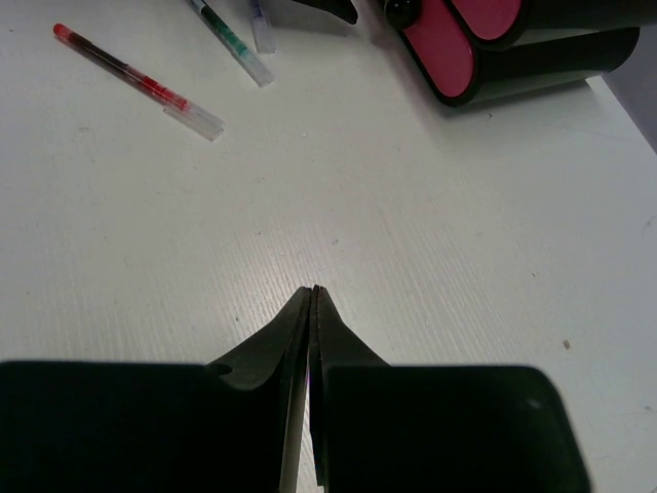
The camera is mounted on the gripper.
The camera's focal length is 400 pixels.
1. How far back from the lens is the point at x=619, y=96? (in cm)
approximately 42.2 cm
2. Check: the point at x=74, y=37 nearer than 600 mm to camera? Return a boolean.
true
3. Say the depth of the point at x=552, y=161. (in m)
approximately 0.362 m
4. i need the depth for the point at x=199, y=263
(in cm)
approximately 25.5 cm
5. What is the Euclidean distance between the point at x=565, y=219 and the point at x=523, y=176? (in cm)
approximately 5.1 cm
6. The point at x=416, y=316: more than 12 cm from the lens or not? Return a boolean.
true
